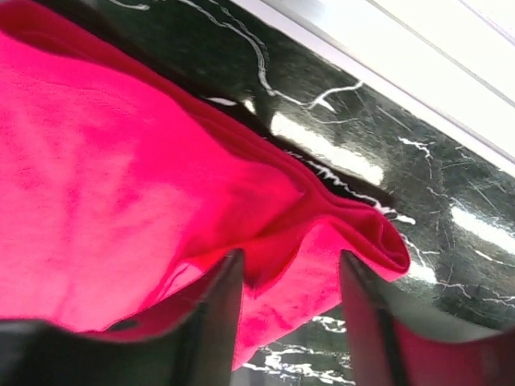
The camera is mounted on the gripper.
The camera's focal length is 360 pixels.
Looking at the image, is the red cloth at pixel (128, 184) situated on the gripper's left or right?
left
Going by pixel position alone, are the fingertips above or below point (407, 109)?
below
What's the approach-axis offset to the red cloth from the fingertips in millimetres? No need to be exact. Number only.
38
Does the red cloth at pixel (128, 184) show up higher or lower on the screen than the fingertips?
higher
